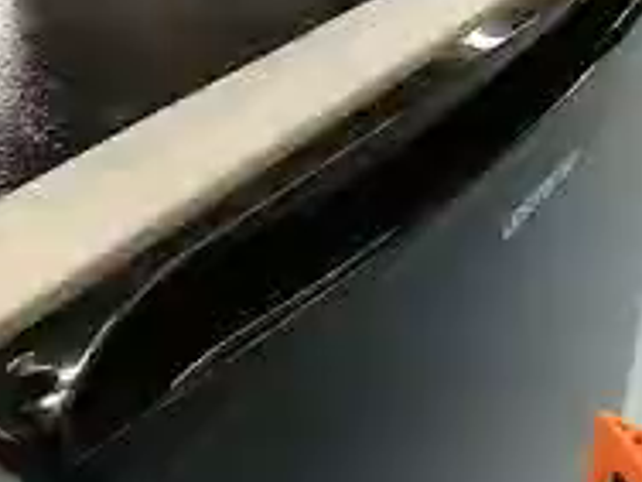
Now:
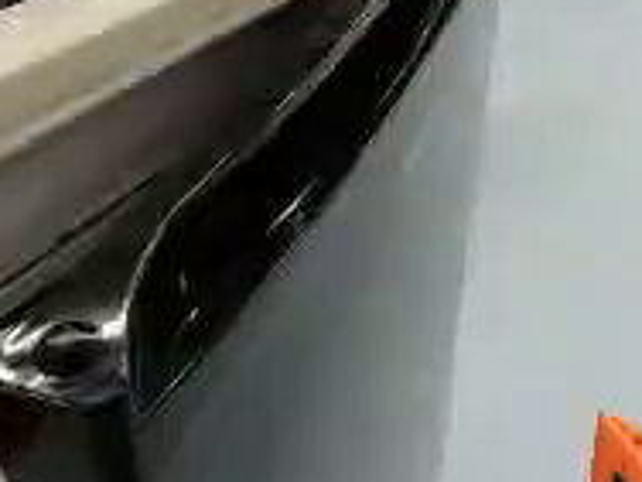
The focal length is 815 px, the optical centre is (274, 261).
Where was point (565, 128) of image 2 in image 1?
out of view
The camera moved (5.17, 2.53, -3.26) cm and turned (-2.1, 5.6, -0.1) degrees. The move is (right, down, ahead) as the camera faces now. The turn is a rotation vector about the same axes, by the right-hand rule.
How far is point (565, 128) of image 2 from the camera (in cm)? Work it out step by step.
Same point in image 1: out of view, so can't triangulate
Depth by eye ≈ 189.5 cm
